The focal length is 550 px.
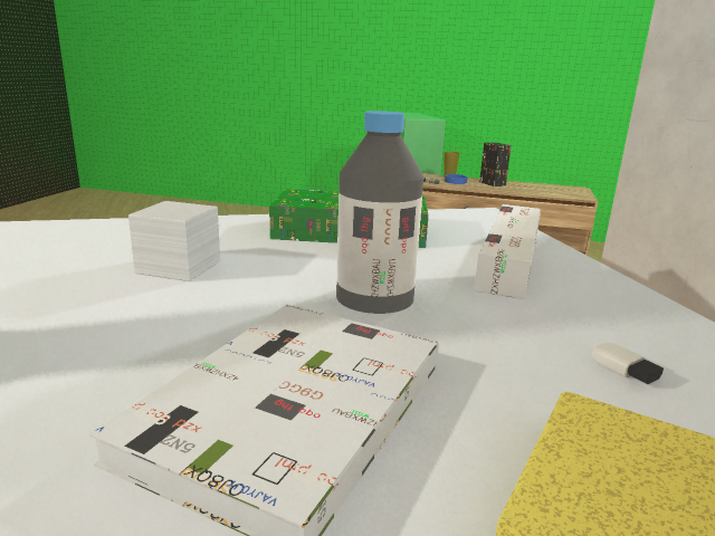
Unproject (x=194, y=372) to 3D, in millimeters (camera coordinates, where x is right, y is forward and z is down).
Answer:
(-92, 310, 59)

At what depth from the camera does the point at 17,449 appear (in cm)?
27.2

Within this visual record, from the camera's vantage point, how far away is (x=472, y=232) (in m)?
0.659

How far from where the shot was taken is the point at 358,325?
1.225ft

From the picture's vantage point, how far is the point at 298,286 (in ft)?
1.580

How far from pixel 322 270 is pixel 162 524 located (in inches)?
12.25

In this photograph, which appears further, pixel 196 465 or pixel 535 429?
pixel 535 429

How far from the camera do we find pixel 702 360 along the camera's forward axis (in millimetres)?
384

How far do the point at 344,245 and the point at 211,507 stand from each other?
0.235 m

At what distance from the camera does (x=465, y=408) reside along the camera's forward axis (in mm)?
319

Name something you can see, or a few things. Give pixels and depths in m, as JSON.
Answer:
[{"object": "bottle", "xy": [379, 220], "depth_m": 0.408}, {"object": "cube", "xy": [174, 240], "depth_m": 0.471}, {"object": "book", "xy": [272, 422], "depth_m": 0.270}, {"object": "box", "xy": [508, 252], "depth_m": 0.478}]

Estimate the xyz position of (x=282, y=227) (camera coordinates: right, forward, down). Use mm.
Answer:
(-83, 599, -45)

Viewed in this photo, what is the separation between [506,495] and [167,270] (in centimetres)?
34.7

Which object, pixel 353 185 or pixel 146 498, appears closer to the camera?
pixel 146 498

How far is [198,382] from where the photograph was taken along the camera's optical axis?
30.1 centimetres

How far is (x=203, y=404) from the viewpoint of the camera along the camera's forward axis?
0.282 metres

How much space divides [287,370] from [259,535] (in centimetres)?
10.3

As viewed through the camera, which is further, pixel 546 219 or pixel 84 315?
pixel 546 219
